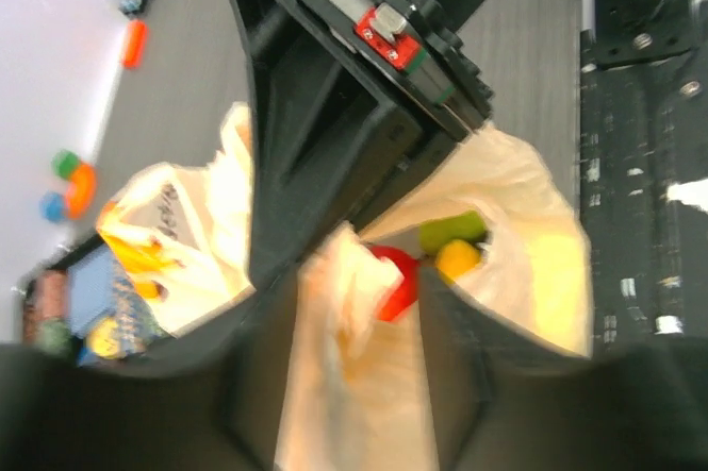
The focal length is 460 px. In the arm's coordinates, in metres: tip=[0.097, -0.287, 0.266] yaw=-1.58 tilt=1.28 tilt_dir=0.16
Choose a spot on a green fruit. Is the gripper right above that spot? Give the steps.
Green fruit: at (462, 226)
Spot straight below the gripper: (354, 273)
Error right in the image: about -0.023 m (as if seen from straight overhead; perspective puts the point's pixel right of the landing spot)
Error up in the image: about 0.084 m
Image right, in the arm's axes = (cos(yaw), sin(yaw)) = (cos(-1.58), sin(-1.58)) = (-0.009, -1.000)
Image up, in the arm's axes = (-sin(yaw), cos(yaw)) = (1.000, -0.009)
Move = error right * image right + error up * image up = -0.023 * (-0.009, -1.000) + 0.084 * (1.000, -0.009) = (0.084, 0.022) m
Target = tip + move = (0.097, -0.287) + (0.084, 0.022) = (0.181, -0.265) m
Length of the move = sqrt(0.084^2 + 0.022^2) = 0.087 m
Lined up (within 0.02 m)? 0.087 >= 0.02, so no
